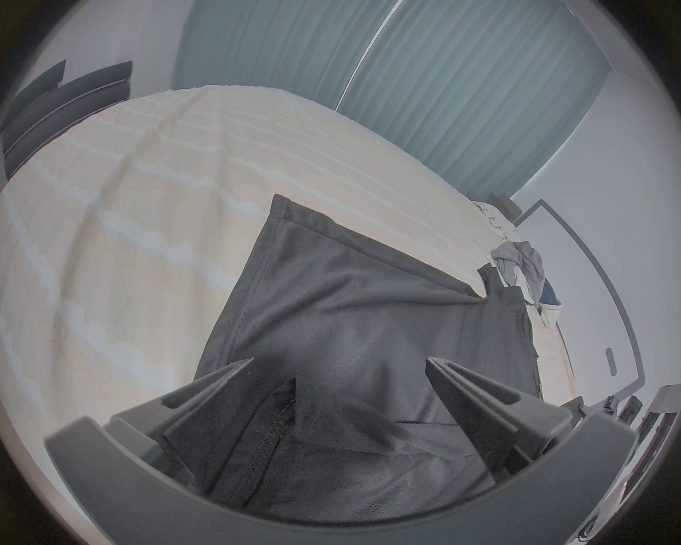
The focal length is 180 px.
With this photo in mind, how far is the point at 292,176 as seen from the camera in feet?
0.720

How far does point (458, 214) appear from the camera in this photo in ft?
1.881

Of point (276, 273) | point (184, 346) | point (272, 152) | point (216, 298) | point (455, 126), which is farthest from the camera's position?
point (455, 126)

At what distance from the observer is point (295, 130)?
0.343 m

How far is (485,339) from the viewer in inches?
8.11

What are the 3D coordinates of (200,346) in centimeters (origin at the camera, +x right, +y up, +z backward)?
(-7.9, -4.2, -8.4)

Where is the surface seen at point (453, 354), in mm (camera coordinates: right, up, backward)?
(115, -83, -158)

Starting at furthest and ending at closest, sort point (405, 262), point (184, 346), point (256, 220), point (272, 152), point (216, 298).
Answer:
point (272, 152) → point (405, 262) → point (256, 220) → point (216, 298) → point (184, 346)

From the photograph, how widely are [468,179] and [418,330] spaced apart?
1768 mm

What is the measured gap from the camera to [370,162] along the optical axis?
42.0cm

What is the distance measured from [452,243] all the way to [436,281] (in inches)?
7.65

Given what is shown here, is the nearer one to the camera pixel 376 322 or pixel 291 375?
pixel 291 375

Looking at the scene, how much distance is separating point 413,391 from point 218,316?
0.146 m

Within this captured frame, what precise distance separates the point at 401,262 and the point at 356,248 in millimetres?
59

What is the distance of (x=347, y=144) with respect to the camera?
0.431 m

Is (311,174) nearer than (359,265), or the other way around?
(359,265)

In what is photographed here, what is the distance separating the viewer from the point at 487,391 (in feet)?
0.162

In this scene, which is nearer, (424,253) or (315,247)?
(315,247)

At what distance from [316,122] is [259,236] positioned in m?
0.553

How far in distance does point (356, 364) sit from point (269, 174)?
0.734 feet

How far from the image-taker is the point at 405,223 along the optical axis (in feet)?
0.944

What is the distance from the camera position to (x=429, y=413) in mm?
111

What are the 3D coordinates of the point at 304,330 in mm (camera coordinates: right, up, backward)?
(-23, -37, -114)
